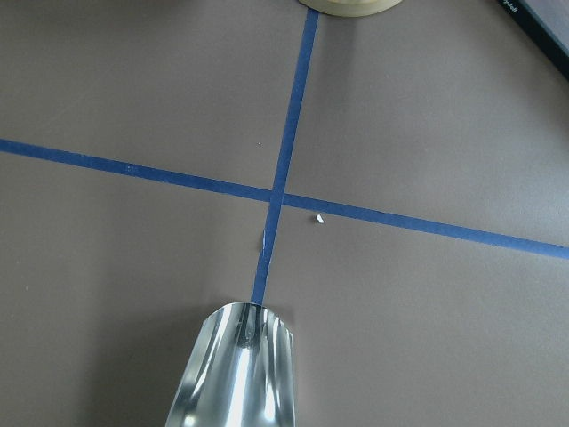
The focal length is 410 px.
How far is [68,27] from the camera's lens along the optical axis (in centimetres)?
33.2

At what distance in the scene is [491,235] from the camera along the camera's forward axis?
0.34 m

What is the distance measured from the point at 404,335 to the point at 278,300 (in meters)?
0.11

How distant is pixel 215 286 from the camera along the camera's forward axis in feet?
1.10

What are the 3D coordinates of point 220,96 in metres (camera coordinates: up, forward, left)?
(0.095, 0.336, 0.053)

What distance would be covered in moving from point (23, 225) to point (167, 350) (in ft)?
0.50

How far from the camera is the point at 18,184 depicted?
330 mm

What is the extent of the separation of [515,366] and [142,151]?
14.11 inches

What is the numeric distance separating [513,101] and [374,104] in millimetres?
118

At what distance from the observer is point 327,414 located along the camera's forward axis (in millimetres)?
340

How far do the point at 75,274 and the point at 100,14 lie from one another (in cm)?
21.2

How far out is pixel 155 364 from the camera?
0.34 metres

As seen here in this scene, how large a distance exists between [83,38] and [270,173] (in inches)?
7.35

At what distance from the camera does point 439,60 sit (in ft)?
1.13

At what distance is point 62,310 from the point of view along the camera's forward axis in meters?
0.33

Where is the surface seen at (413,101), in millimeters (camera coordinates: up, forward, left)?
(92, 343, -107)

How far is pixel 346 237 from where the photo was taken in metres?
0.34

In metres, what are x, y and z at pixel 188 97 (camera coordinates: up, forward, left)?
(0.094, 0.336, 0.079)
